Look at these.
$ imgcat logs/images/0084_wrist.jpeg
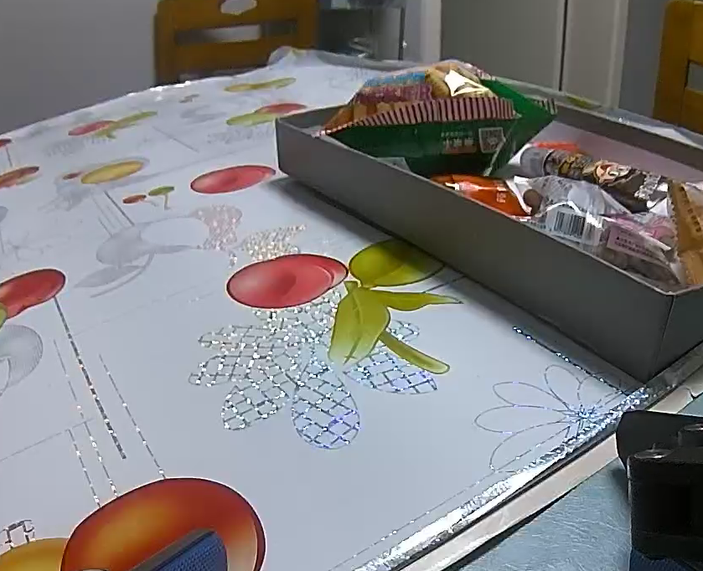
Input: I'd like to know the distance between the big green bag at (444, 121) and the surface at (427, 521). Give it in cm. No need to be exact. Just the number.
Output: 23
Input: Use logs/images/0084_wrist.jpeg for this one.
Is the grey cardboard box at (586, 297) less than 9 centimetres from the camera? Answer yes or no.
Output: No
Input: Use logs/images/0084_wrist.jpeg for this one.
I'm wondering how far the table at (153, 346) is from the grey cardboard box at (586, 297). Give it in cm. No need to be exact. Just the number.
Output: 17
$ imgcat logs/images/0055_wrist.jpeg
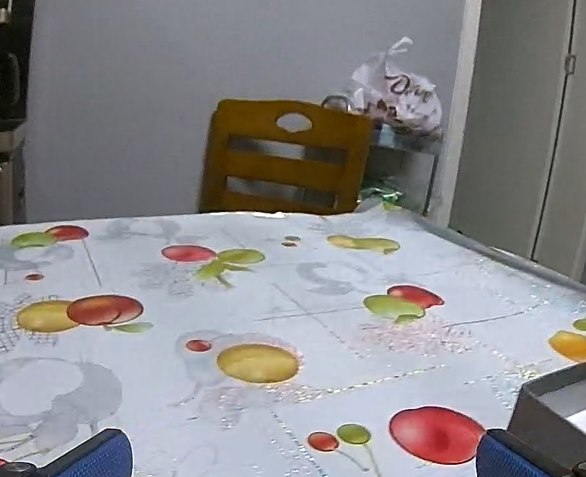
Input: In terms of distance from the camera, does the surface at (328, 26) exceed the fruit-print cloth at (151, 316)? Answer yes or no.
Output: Yes
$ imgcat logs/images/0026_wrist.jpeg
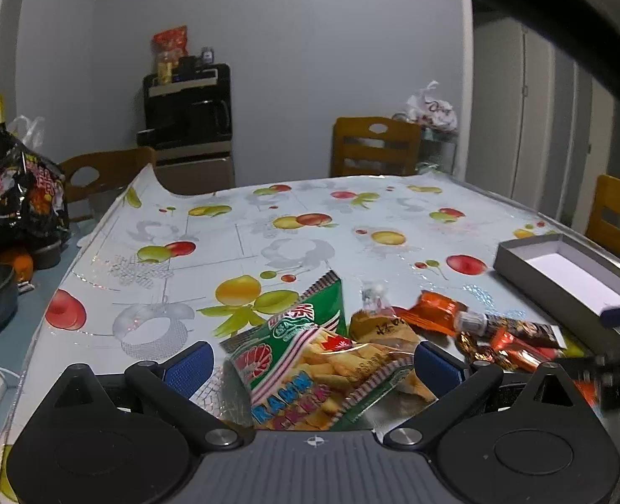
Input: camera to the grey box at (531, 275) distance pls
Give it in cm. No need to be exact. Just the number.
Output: 31
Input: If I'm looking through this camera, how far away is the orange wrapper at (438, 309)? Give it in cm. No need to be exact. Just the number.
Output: 28
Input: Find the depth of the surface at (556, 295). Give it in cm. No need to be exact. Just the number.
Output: 27
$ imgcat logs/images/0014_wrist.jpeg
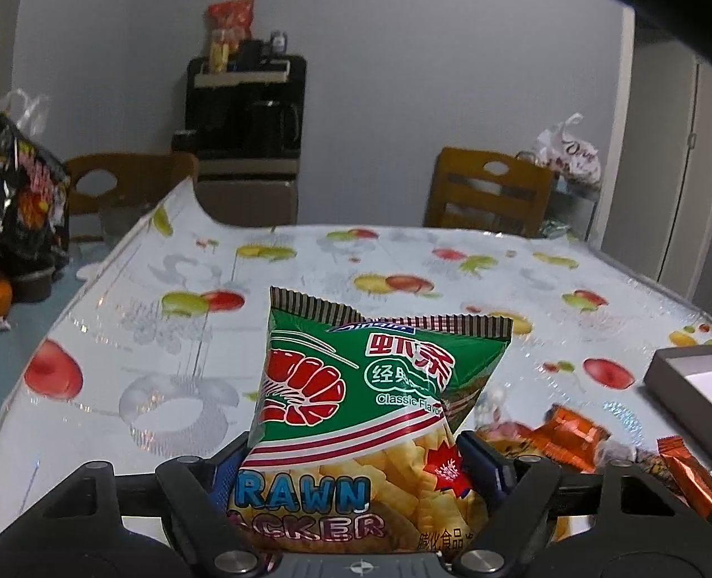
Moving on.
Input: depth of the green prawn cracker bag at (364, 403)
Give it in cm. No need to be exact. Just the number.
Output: 11
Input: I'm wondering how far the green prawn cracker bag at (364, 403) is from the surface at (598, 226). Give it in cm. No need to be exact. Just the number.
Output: 198
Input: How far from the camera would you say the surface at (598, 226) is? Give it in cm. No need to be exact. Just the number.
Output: 170
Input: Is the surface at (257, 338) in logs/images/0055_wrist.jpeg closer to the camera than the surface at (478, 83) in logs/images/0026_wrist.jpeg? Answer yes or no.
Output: Yes
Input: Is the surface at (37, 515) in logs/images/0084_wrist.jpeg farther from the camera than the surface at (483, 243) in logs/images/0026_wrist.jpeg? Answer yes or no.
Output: No
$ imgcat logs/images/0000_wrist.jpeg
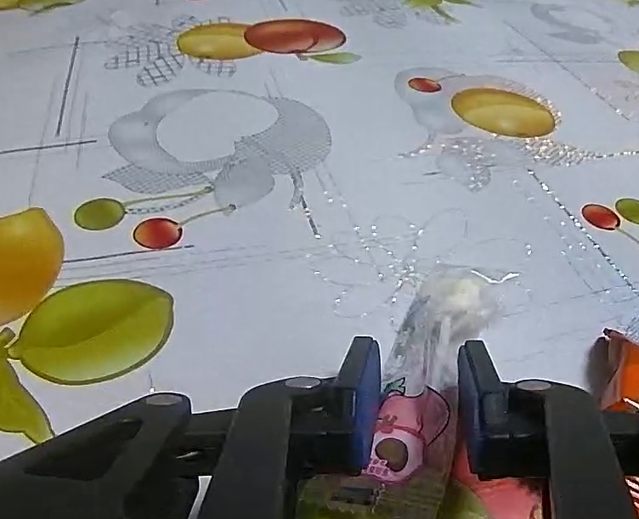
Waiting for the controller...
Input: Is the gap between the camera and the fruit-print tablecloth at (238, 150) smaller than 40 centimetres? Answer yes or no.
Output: Yes
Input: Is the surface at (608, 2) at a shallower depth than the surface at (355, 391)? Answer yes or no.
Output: No
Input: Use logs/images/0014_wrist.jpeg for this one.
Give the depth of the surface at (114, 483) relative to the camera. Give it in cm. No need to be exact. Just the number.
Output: 8
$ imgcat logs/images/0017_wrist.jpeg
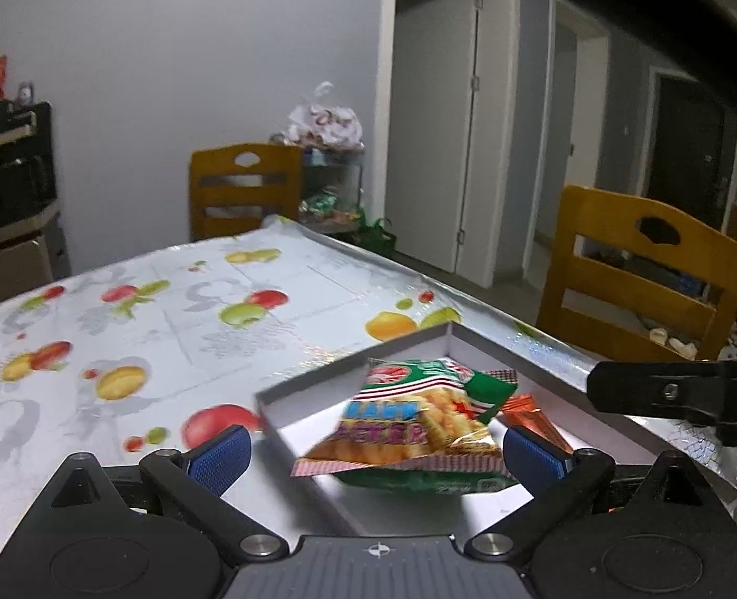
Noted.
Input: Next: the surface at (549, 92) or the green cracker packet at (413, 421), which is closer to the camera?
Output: green cracker packet at (413, 421)
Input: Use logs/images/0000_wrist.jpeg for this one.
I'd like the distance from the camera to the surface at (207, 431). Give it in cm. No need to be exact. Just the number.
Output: 10
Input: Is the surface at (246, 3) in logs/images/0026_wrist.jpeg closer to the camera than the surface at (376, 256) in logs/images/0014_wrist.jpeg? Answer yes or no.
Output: No
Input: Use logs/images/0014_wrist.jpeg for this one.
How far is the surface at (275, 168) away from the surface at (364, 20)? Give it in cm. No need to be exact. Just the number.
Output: 71
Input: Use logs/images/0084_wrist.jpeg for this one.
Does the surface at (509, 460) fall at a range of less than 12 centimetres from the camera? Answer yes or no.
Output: No
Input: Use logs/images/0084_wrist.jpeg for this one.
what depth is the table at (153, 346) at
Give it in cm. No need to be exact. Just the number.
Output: 25
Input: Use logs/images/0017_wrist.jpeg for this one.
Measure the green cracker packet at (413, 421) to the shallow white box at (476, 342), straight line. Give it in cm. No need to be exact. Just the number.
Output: 17
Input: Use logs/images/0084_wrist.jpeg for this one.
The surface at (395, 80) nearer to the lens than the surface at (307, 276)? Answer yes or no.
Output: No
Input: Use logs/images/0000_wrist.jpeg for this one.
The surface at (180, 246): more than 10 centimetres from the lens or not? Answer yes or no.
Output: Yes
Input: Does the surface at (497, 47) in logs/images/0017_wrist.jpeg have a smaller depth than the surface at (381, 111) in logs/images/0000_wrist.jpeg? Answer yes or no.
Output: No
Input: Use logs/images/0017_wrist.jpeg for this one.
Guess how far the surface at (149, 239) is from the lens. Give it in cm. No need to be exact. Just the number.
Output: 131
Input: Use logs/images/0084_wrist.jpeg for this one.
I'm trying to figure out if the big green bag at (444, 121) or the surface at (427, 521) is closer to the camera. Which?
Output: surface at (427, 521)
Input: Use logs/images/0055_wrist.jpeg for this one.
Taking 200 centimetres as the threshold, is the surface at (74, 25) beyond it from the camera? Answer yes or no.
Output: No
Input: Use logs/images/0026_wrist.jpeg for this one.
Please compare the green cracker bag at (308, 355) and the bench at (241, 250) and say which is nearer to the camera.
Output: green cracker bag
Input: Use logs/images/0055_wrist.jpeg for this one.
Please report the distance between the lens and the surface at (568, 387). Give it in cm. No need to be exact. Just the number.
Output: 29
